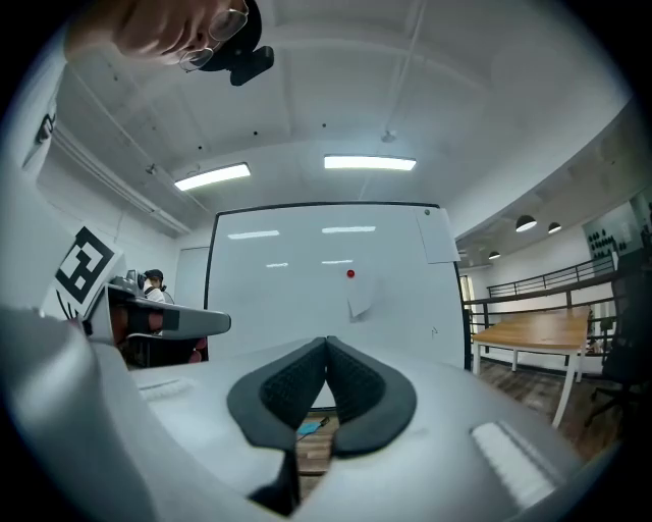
Q1. depth of the surface at column 237, row 269
A1. Around 0.60 meters.

Q2. Could you estimate how far the paper at pixel column 359, row 301 is from the camera?
A2. Somewhere near 0.58 meters.

Q3. Tell me how far it is between the surface at column 213, row 149 and the paper at pixel column 359, row 301.
A3. Close to 2.96 meters.

Q4. Relative to the camera, is the surface at column 213, row 149 nearer than the surface at column 422, row 216? Reply YES or NO.
A4. NO

Q5. For the surface at column 277, row 139 and the surface at column 361, row 338, how much farther from the camera is the first?
A5. The gap is 1.34 meters.

